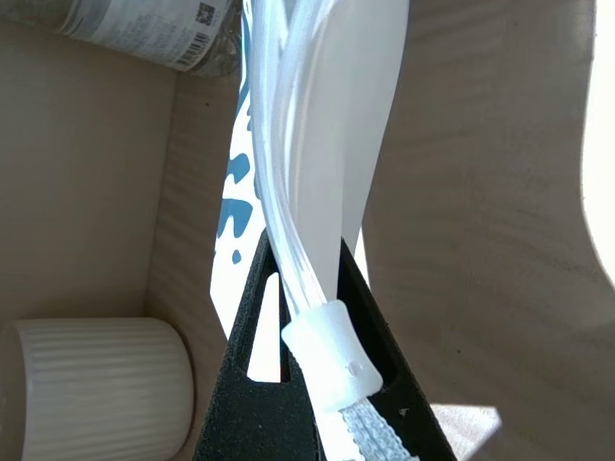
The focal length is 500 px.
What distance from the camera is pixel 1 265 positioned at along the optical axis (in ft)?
0.911

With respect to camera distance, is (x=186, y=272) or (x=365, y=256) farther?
(x=186, y=272)

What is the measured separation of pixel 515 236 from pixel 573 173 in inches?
0.95

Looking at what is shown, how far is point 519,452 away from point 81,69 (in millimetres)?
292

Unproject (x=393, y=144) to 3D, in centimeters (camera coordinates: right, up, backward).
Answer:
(3.3, 3.3, -19.8)

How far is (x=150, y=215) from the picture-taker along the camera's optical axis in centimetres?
33.6

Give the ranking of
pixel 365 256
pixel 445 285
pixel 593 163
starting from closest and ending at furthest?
pixel 593 163 → pixel 445 285 → pixel 365 256

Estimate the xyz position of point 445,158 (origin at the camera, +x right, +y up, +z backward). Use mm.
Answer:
(48, 25, -182)

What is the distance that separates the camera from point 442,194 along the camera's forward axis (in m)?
0.182

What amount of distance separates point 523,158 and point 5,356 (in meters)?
0.283

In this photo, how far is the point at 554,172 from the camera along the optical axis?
15.6 centimetres

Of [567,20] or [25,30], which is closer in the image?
[567,20]

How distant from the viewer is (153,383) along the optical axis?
26.6 cm

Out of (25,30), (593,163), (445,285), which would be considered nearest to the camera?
(593,163)

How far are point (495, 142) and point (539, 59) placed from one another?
27 mm

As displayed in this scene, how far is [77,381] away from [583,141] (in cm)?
23.5

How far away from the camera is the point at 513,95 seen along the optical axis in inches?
6.58

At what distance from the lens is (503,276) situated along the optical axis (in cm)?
16.4

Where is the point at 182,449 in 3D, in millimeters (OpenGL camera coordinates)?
(-76, -132, -289)

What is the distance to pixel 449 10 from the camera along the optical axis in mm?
186

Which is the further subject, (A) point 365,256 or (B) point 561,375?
(A) point 365,256

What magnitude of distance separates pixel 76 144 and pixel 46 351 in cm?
12.9

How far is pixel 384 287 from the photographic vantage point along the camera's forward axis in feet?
0.642
